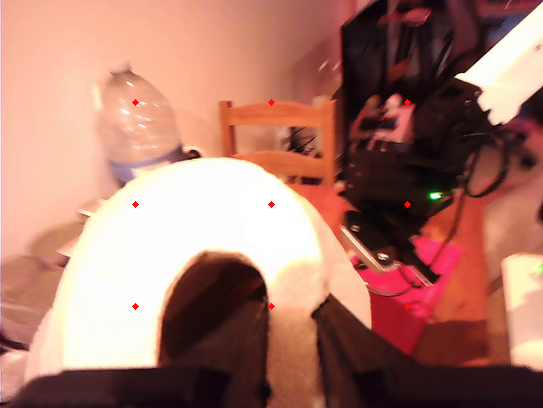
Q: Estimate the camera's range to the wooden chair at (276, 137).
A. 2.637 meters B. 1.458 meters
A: B.
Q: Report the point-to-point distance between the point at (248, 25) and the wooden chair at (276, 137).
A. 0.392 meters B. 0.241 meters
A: A.
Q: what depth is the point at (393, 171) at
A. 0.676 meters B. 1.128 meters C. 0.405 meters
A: C.
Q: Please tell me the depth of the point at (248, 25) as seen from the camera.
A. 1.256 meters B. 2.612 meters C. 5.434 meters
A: A.
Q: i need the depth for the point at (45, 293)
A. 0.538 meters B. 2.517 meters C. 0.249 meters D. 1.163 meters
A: A.
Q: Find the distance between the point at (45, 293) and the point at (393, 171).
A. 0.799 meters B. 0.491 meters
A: B.
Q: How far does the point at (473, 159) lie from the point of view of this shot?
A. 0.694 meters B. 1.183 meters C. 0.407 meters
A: C.
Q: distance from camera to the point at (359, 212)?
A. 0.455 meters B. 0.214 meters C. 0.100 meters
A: A.
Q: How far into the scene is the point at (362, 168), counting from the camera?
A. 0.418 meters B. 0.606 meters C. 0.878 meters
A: A.
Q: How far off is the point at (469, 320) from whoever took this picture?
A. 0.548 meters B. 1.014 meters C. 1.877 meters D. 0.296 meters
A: A.
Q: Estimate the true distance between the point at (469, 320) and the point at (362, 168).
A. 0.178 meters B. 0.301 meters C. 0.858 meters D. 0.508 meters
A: B.
